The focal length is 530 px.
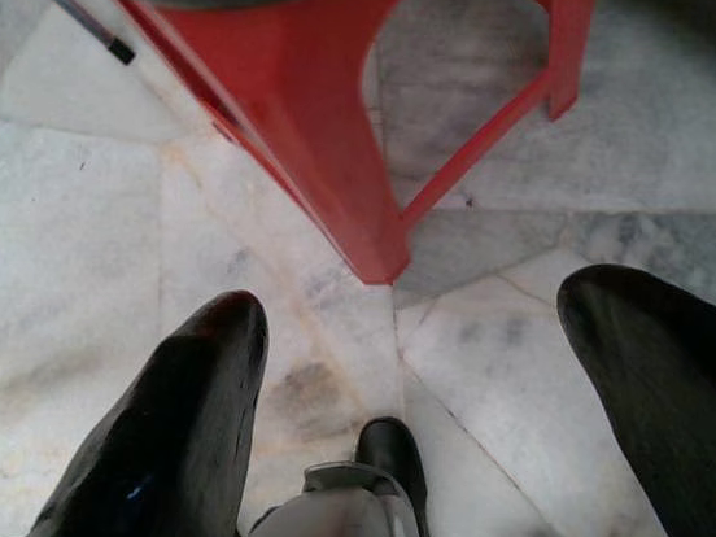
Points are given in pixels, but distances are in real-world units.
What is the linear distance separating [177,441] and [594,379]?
7.4 centimetres

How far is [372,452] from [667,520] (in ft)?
1.792

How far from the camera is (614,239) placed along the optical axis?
618mm

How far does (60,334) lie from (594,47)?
2.624ft

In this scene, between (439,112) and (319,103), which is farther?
(439,112)

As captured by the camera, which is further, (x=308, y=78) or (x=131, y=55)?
(x=131, y=55)

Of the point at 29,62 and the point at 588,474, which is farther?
the point at 29,62

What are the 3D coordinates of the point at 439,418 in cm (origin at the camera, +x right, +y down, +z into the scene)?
(9.5, 17.7, 62.3)

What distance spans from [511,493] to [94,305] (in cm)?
59.7

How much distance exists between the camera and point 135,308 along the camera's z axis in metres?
0.715

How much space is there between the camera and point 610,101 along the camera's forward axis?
25.09 inches

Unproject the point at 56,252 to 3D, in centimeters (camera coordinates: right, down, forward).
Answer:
(-44.0, -2.4, 75.2)

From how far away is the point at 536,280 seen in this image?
625mm

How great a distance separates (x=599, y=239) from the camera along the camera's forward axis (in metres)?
0.620

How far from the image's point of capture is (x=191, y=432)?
0.060m

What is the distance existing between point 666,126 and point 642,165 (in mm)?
52

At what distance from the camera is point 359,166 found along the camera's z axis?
0.353 meters

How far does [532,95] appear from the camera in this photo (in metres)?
0.530

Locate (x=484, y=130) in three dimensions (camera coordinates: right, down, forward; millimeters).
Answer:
(123, -135, 522)

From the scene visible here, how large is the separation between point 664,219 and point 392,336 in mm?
341

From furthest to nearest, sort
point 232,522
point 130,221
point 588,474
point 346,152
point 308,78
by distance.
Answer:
1. point 130,221
2. point 588,474
3. point 346,152
4. point 308,78
5. point 232,522

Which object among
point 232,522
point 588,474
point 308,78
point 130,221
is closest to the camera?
point 232,522

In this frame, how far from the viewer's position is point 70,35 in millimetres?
794
